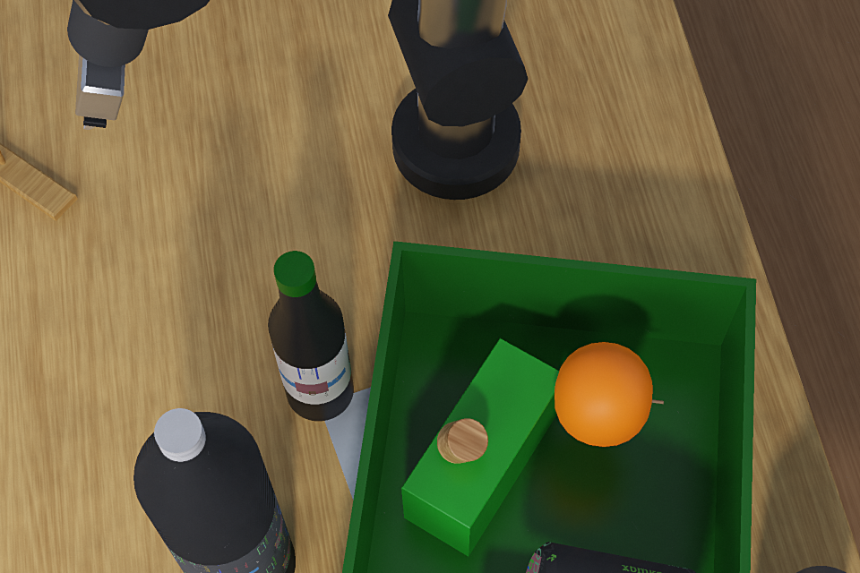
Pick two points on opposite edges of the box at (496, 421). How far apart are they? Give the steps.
True size ≈ 16.9 cm
Edge pixels: (428, 532), (536, 358)
Size in the image = √((536 − 428)² + (532 − 358)²) = 205 px
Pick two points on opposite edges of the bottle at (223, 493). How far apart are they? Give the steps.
True size ≈ 8.4 cm
Edge pixels: (150, 520), (269, 478)
Size in the image = √((269 − 150)² + (520 − 478)²) = 126 px
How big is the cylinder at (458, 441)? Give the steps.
True size ≈ 4.0 cm
Edge pixels: (437, 447), (487, 435)
Size in the image = √((487 − 437)² + (447 − 435)²) = 51 px
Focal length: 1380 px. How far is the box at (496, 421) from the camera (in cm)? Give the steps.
Depth = focal length × true size ÷ size in the image = 1380 × 16.9 ÷ 205 = 113.8 cm
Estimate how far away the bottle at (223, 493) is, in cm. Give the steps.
Depth = focal length × true size ÷ size in the image = 1380 × 8.4 ÷ 126 = 92.0 cm
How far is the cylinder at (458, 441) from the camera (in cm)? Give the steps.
Depth = focal length × true size ÷ size in the image = 1380 × 4.0 ÷ 51 = 108.2 cm
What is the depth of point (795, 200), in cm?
222.9
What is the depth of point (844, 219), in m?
2.211
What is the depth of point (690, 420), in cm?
119.7
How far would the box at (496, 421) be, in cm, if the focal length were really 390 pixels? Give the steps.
Depth = focal length × true size ÷ size in the image = 390 × 16.9 ÷ 205 = 32.2 cm
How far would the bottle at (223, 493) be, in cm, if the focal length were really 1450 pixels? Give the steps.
Depth = focal length × true size ÷ size in the image = 1450 × 8.4 ÷ 126 = 96.7 cm
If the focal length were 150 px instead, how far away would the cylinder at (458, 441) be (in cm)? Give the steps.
Depth = focal length × true size ÷ size in the image = 150 × 4.0 ÷ 51 = 11.8 cm
